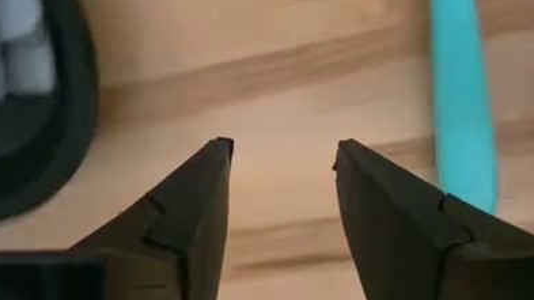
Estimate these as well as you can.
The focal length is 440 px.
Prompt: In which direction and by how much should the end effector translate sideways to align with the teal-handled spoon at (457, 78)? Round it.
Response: 6 cm to the right.

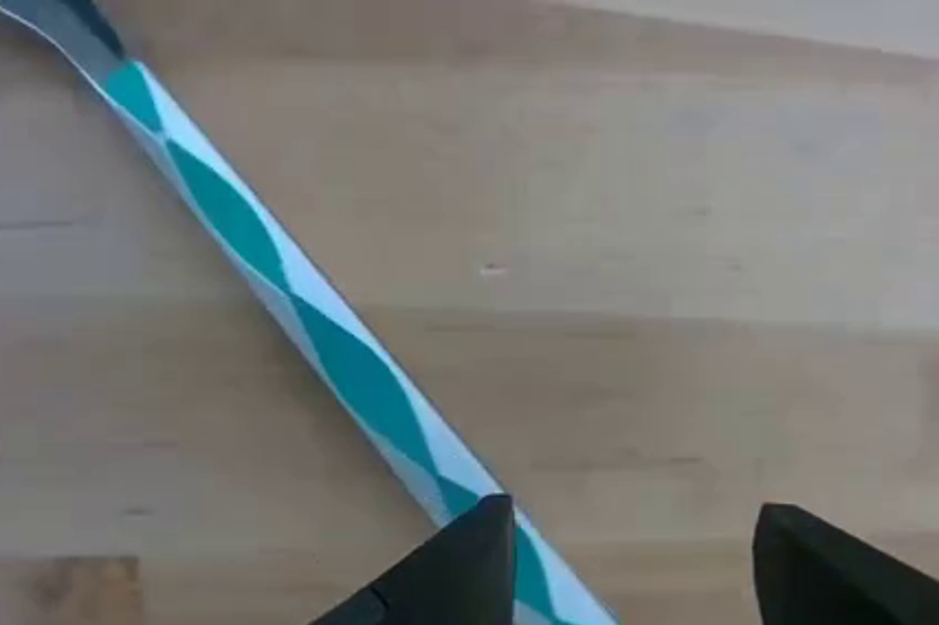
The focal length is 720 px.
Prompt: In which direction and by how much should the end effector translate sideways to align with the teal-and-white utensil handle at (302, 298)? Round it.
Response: 5 cm to the left.

